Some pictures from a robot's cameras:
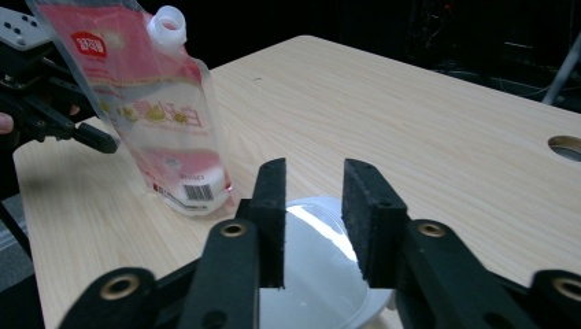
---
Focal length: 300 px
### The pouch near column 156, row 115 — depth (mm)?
239 mm

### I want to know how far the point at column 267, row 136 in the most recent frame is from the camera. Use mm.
408 mm

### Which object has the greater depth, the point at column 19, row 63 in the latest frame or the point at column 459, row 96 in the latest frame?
the point at column 459, row 96 in the latest frame

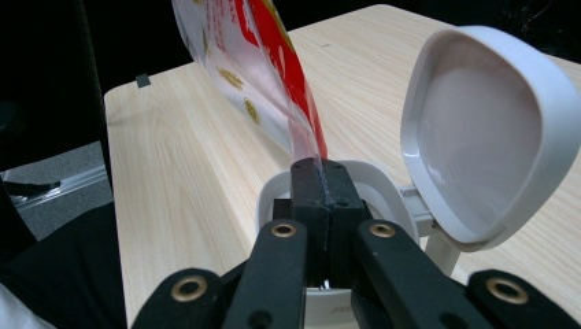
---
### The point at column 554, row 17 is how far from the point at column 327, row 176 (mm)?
2037 mm

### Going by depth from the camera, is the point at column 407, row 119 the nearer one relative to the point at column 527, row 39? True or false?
true

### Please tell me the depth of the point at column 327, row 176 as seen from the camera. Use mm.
98 mm

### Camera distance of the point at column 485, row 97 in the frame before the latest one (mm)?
433 mm

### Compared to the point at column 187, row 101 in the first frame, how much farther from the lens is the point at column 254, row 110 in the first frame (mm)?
236 mm

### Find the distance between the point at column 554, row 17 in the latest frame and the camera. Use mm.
1478 mm

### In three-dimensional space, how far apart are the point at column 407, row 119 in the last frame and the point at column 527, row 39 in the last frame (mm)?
1908 mm

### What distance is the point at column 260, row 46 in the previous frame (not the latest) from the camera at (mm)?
1530 mm

